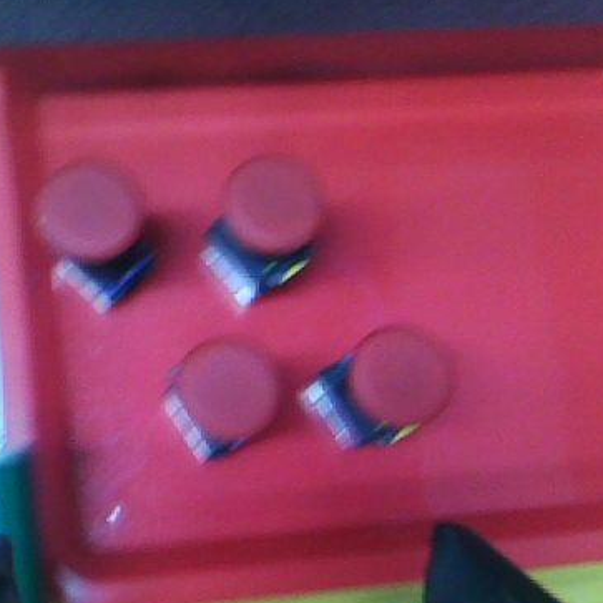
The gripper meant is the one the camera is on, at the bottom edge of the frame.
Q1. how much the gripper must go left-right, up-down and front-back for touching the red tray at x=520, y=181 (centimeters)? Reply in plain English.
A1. To land the fingertips on the red tray, translate the gripper 14.0 cm right, 1.7 cm up and 30.5 cm forward.

